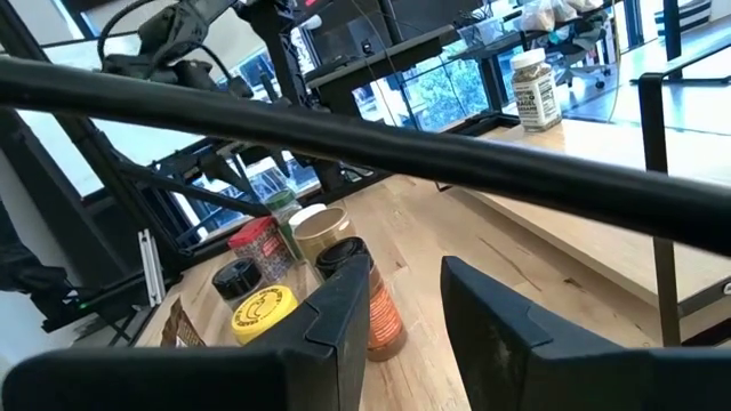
Depth comparison between the point at (493, 381) and the point at (86, 223): which is farther?
point at (86, 223)
Find the distance between the point at (110, 228) and the camera. Measure in feet.
7.8
Camera-to-point at (374, 295) range? Measure in feet.
1.0
The point at (70, 206) vs the point at (294, 88), which is nearer the lens?
point at (294, 88)
i need the depth for the point at (9, 199)
Measure in feet.
6.8
